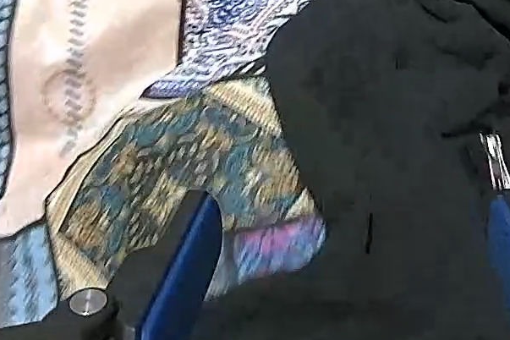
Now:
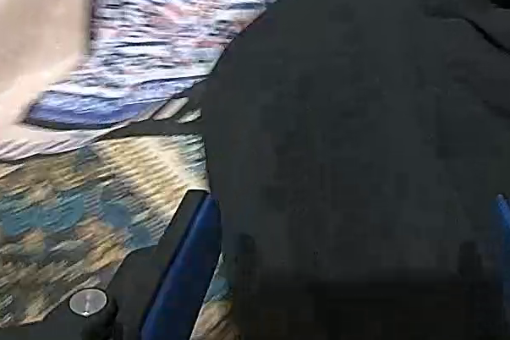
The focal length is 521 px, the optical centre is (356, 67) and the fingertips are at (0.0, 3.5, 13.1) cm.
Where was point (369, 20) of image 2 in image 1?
[360, 7]
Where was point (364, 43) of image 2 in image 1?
[358, 21]
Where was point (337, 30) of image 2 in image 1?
[339, 12]
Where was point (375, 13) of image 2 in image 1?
[359, 0]
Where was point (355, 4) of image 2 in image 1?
[350, 0]
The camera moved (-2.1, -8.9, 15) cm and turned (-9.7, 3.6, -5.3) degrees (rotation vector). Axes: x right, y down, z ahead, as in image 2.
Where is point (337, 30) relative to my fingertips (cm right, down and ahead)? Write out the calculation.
Same point in image 1: (339, 12)
Lens distortion: small
Without the rotation = (339, 12) rotated by (9.7, -3.6, 5.3) degrees = (315, -83)
Shift in y = -83 − 30 = -113 px
Pixels from centre = -83 − 67 = -150 px
Depth = (focal length × move down − pixels from centre × move ahead) / shift = (521 × (-8.9) − (-150) × 15) / (-113) = (-4636.9 − (-2250)) / (-113) = -2386.9 / (-113) = 21.1 cm
Right of the camera = (x − centre x) × depth / focal length = (337 − 356) × 21.1 / 521 = -0.8 cm
Down from the camera = (y − centre y) × depth / focal length = (30 − 67) × 21.1 / 521 = -1.5 cm
From the fingertips = (right, down, depth) − fingertips = (-0.8, -1.5, 21.1) − (0.0, 3.5, 13.1) = (-0.8, -5.0, 8.0) cm
Between the fingers? no
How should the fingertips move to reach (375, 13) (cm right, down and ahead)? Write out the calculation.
Same point in image 1: (359, 0)
Lens distortion: small
Without the rotation = (359, 0) rotated by (9.7, -3.6, 5.3) degrees = (336, -94)
Shift in y = -94 − 13 = -107 px
Pixels from centre = -94 − 67 = -161 px
Depth = (focal length × move down − pixels from centre × move ahead) / shift = (521 × (-8.9) − (-161) × 15) / (-107) = (-4636.9 − (-2415)) / (-107) = -2221.9 / (-107) = 20.8 cm
Right of the camera = (x − centre x) × depth / focal length = (375 − 356) × 20.8 / 521 = 0.8 cm
Down from the camera = (y − centre y) × depth / focal length = (13 − 67) × 20.8 / 521 = -2.2 cm
From the fingertips = (right, down, depth) − fingertips = (0.8, -2.2, 20.8) − (0.0, 3.5, 13.1) = (0.8, -5.7, 7.7) cm
Between the fingers? no
